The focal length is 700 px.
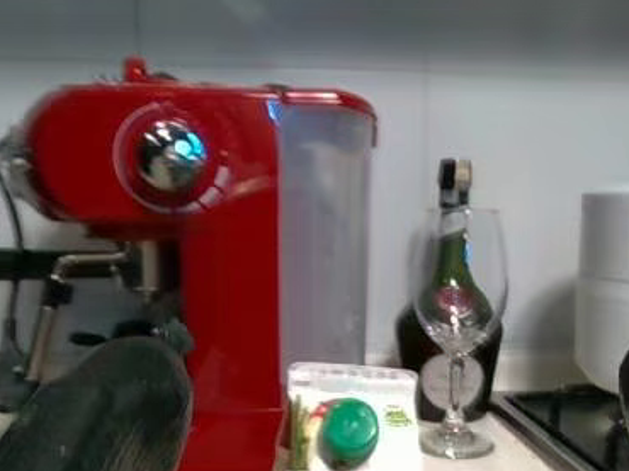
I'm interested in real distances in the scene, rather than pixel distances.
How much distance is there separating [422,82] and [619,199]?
23.4 centimetres

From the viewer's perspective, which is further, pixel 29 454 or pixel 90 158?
pixel 90 158

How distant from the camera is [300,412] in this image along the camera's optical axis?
0.32 metres

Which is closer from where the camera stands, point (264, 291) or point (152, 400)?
point (152, 400)

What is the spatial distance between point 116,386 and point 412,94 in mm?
619

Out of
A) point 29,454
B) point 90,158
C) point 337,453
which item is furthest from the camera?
point 90,158

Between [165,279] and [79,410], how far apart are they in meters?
0.45

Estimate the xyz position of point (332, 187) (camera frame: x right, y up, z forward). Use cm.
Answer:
(1.3, 3.1, 46.8)

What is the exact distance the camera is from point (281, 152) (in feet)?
1.47

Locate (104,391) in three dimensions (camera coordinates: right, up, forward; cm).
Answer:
(-2.2, -1.7, 7.4)

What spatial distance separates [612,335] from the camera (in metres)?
0.51

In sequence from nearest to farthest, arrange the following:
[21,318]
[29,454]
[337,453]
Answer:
[29,454] → [337,453] → [21,318]

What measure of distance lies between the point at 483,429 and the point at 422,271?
0.14 meters

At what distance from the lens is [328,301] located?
0.47m

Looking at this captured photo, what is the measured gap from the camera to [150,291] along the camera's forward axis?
1.682ft

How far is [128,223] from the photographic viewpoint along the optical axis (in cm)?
44.7

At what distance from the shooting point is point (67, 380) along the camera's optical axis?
7.7 cm

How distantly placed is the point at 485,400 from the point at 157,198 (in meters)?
0.33

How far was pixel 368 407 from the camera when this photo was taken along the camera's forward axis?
1.018ft

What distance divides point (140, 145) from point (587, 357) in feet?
1.23

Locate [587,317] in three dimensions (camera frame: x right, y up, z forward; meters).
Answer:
(0.220, -0.066, 0.538)

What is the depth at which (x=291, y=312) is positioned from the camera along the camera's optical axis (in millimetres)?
455

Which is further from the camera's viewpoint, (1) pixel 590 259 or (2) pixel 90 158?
(1) pixel 590 259
